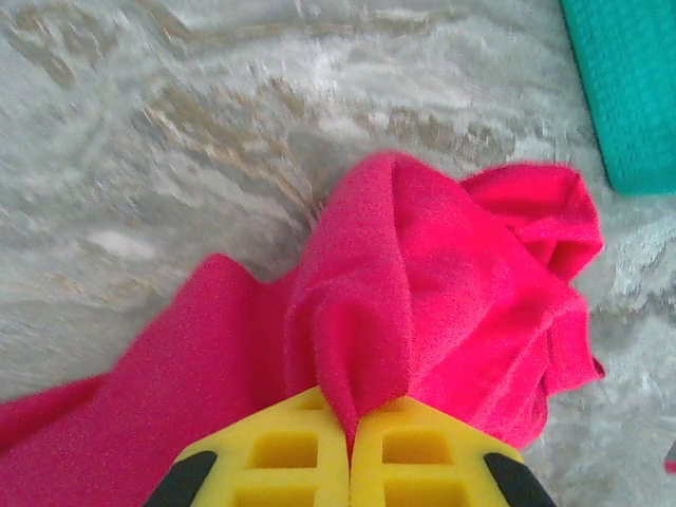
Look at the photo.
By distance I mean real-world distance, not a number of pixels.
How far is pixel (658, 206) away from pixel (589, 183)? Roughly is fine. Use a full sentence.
The estimated distance from pixel (589, 183) to pixel (658, 206) is 10 cm.
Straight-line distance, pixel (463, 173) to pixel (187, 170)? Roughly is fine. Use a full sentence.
Measured in 3D, the distance from pixel (463, 173) to pixel (187, 170) is 20 cm.
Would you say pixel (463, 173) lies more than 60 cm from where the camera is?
no
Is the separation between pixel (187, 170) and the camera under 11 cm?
no
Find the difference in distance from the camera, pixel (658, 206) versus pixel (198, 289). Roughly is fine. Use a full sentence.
The extra depth of pixel (658, 206) over pixel (198, 289) is 19 cm.
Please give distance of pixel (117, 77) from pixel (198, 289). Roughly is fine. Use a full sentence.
The segment joining pixel (117, 77) and pixel (198, 289) has a length of 13 cm.
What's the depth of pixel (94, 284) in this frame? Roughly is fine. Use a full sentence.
The image puts pixel (94, 284) at a depth of 21 cm.
